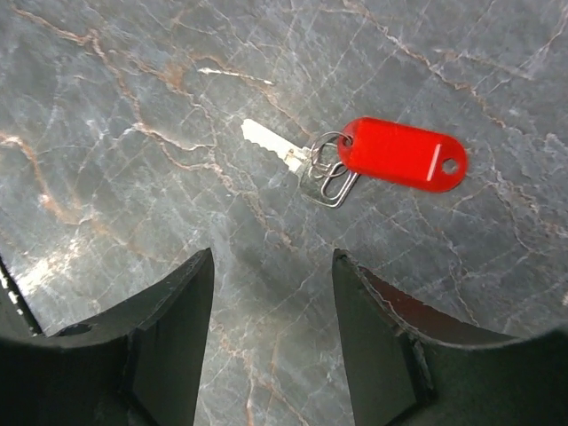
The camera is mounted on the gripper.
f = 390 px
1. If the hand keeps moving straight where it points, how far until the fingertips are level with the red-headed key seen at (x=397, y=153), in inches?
1.1 inches
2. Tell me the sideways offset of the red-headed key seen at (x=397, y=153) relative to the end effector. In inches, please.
1.8 inches to the right
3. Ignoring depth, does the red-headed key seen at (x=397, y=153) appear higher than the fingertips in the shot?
yes
